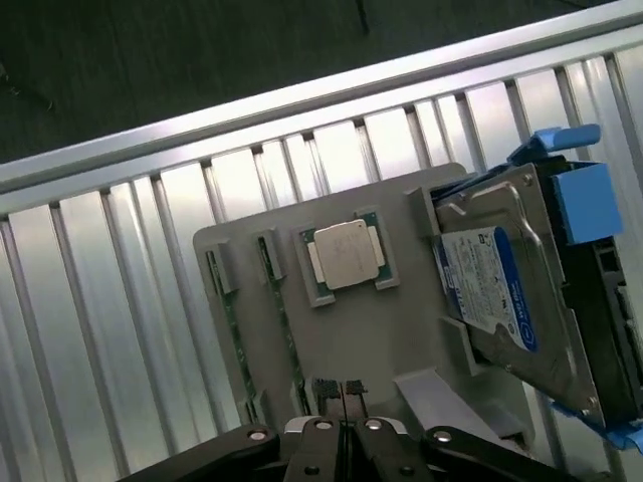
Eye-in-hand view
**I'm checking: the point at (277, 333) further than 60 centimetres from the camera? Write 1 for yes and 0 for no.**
0

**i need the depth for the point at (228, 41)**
114.5 centimetres

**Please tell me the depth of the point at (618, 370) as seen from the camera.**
14.0 centimetres

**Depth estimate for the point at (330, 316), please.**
28.6 centimetres

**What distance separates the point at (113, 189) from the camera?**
29.8 centimetres

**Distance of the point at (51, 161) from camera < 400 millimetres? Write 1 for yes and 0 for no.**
1

